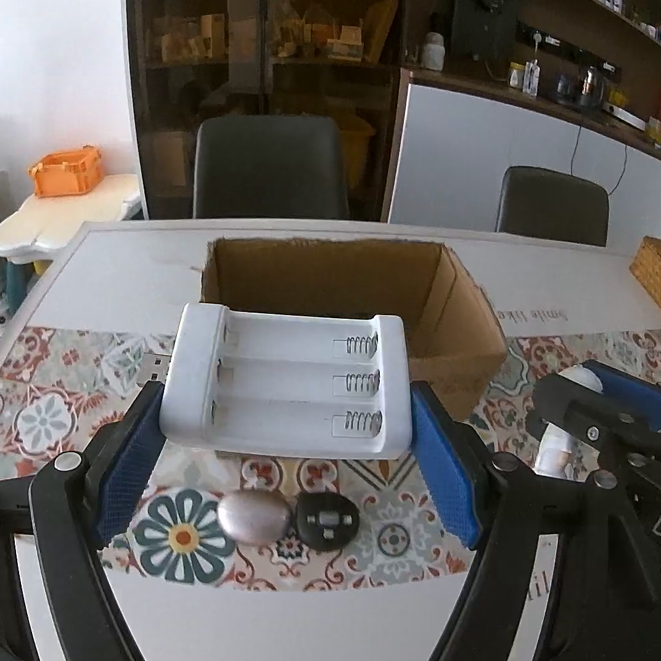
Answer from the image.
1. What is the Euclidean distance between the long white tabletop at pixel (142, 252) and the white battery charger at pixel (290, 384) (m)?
Approx. 0.550m.
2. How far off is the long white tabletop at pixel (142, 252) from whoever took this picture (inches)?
Approx. 23.6in.
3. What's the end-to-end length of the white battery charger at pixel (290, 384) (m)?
Approx. 0.073m.
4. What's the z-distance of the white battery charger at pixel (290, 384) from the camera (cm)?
Approx. 11.3cm.
